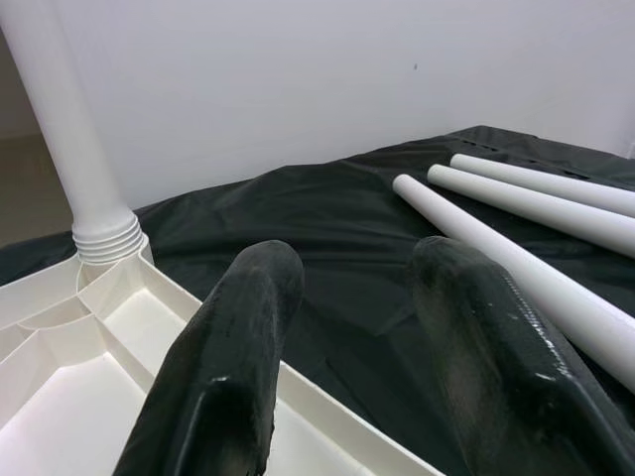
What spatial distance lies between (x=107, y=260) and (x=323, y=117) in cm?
36.3

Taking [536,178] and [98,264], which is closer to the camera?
[98,264]

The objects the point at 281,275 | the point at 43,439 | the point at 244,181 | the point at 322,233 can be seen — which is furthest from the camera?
the point at 244,181

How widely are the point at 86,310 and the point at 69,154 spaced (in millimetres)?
114

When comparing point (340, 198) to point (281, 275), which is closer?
point (281, 275)

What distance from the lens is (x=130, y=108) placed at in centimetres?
44.7

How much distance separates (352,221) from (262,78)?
0.228 m

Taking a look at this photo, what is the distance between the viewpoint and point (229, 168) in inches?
20.69

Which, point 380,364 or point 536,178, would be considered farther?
point 536,178

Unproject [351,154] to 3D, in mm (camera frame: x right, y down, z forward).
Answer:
(47, -128, 622)

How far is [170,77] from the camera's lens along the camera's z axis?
453 millimetres

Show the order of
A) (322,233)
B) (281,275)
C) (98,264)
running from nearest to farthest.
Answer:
(281,275)
(98,264)
(322,233)

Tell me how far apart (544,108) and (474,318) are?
3.086 feet

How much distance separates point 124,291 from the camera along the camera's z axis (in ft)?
0.984

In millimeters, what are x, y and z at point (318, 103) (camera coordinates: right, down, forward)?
(-3, -186, 561)

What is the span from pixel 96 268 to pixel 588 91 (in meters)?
1.022

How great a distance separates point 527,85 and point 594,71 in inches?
8.16

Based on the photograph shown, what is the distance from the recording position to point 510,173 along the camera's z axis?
1.618ft

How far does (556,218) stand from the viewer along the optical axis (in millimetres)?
404

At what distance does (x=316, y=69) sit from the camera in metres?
0.540

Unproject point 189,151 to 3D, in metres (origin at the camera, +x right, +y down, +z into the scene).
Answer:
(-0.163, -0.105, 0.493)

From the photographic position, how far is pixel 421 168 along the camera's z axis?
22.84 inches

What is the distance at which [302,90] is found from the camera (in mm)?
540
